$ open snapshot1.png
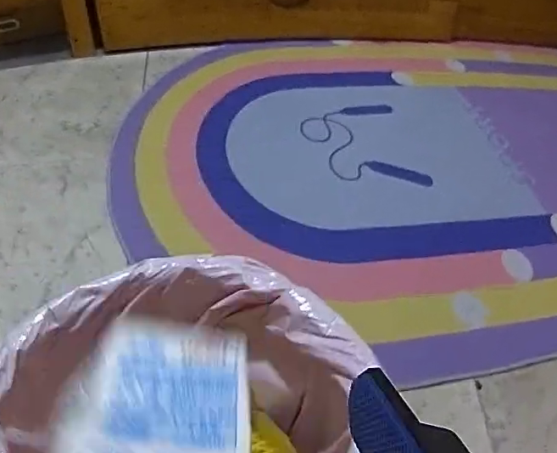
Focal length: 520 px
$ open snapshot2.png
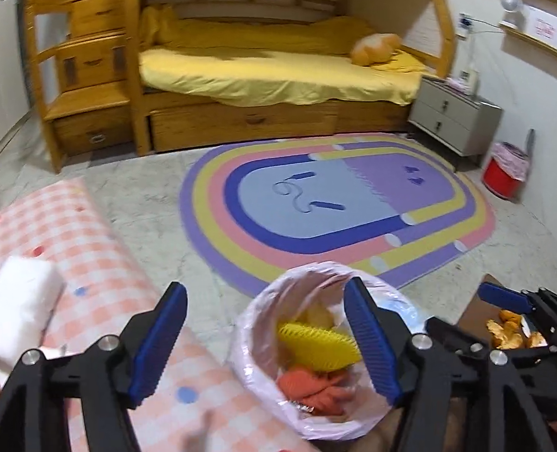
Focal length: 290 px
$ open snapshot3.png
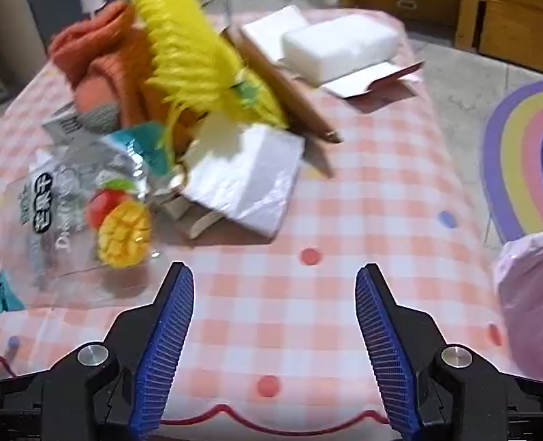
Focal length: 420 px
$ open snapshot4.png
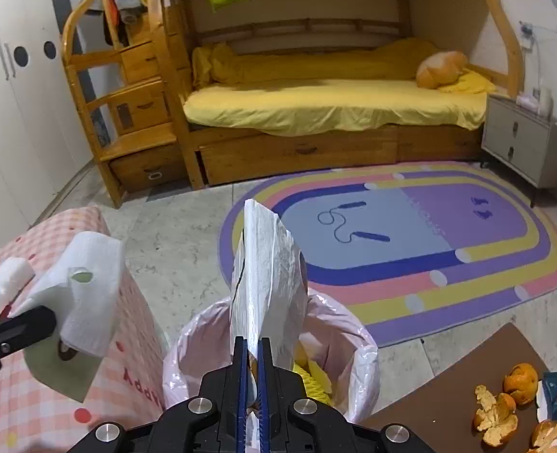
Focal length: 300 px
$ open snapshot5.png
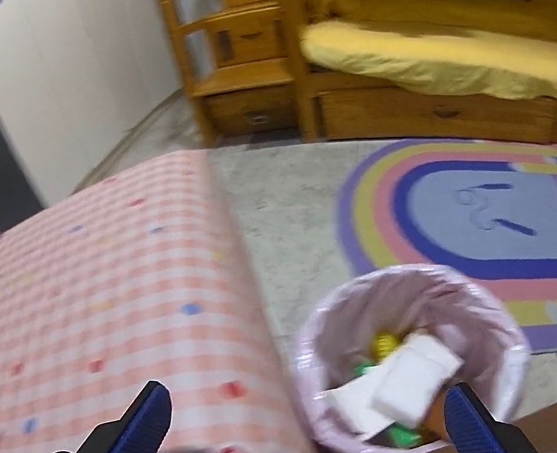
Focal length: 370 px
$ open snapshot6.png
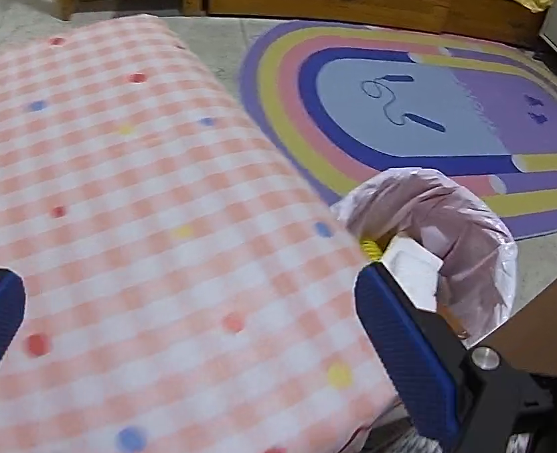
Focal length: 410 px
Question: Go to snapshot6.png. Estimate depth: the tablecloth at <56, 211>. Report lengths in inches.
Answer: 10.0

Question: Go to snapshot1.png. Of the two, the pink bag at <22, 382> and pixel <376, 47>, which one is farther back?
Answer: pixel <376, 47>

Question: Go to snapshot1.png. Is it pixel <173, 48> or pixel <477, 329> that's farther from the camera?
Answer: pixel <173, 48>

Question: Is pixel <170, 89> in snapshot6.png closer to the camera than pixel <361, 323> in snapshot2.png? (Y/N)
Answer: N.

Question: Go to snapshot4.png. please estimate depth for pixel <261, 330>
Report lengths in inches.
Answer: 4.6

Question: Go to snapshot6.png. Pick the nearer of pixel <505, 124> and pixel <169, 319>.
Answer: pixel <169, 319>

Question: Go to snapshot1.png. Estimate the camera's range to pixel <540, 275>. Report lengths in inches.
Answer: 29.9

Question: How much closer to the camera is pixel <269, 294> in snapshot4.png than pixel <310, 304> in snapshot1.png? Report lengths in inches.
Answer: 8.7

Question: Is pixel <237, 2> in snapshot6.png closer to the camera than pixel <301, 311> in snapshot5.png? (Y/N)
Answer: N.

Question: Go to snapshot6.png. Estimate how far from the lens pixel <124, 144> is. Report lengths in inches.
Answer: 11.8

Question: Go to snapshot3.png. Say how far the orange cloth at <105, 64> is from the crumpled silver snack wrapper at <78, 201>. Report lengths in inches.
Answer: 3.9

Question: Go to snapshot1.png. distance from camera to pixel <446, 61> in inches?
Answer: 48.5

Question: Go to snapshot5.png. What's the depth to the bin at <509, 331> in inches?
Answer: 13.9

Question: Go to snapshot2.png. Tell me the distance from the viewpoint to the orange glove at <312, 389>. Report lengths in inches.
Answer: 18.5

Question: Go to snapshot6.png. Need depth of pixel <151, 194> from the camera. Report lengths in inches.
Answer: 10.9

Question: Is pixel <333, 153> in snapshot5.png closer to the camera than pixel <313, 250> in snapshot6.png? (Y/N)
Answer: N.

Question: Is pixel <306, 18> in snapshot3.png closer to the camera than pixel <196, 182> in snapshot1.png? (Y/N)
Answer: Y.

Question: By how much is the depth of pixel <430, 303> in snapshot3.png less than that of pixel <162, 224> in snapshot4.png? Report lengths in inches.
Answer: 37.2

